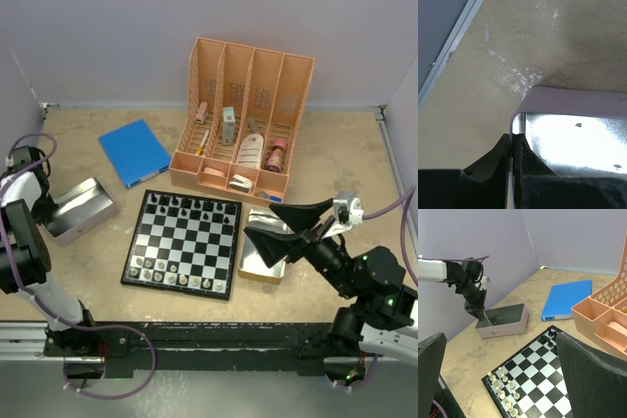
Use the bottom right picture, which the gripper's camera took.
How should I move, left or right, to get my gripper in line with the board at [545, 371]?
right
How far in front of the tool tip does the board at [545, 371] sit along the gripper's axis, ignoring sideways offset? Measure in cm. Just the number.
11.4
